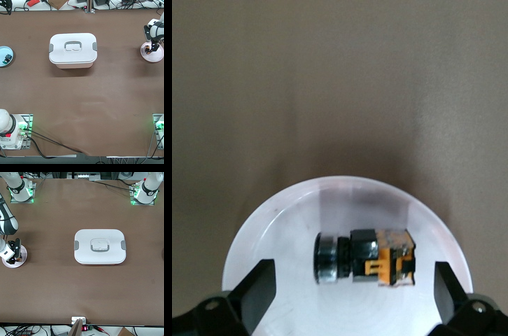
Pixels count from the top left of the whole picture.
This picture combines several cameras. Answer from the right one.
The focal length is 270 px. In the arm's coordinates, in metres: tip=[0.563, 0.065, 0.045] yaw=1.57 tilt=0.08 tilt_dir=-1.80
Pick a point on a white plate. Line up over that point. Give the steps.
White plate: at (289, 224)
Where the gripper would land: (360, 257)
Error right in the image ≈ -0.057 m
Error up in the image ≈ 0.014 m
Image right, in the arm's axes = (cos(yaw), sin(yaw)) = (cos(1.57), sin(1.57)) = (0.001, 1.000)
Image up, in the arm's axes = (-sin(yaw), cos(yaw)) = (-1.000, 0.001)
Move = error right × image right + error up × image up = -0.057 × (0.001, 1.000) + 0.014 × (-1.000, 0.001) = (-0.014, -0.057) m
Target = tip + move = (0.563, 0.065) + (-0.014, -0.057) = (0.549, 0.008) m
Length of the move = √((-0.014)² + (-0.057)²) = 0.059 m
Already lined up (within 0.02 m)? 0.059 ≥ 0.02, so no
